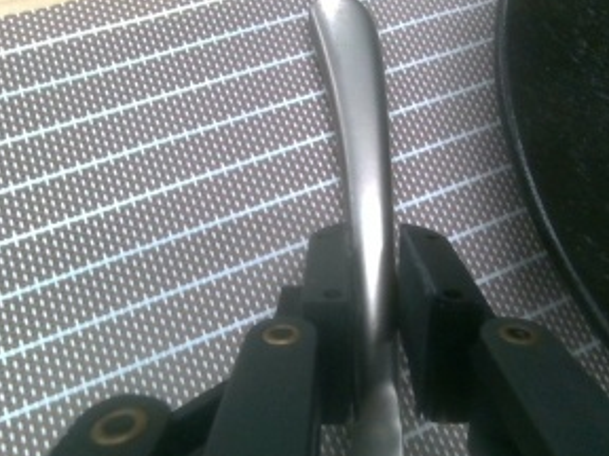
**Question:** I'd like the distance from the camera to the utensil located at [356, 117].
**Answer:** 10.3 cm

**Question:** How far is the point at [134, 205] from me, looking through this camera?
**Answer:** 11.2 cm

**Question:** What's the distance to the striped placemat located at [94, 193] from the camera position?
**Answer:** 11.3 cm

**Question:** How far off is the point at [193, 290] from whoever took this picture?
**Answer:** 10.8 cm

